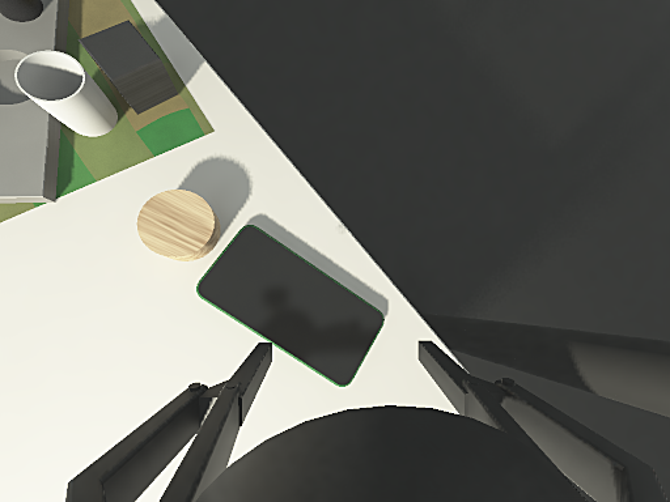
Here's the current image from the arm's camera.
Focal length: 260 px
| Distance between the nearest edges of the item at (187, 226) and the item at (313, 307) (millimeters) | 9 |
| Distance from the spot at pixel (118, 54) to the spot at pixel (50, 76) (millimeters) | 53 |
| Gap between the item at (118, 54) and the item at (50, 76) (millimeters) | 10 |
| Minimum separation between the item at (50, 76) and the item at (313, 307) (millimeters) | 136 |
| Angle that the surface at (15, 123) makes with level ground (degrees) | 0 |
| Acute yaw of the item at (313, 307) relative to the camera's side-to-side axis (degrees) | 33 |
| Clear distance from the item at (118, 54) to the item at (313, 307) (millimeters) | 133 |
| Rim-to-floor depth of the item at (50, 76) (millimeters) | 39 |
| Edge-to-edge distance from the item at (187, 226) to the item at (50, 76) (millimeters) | 78 |
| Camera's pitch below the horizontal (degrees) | 75 |
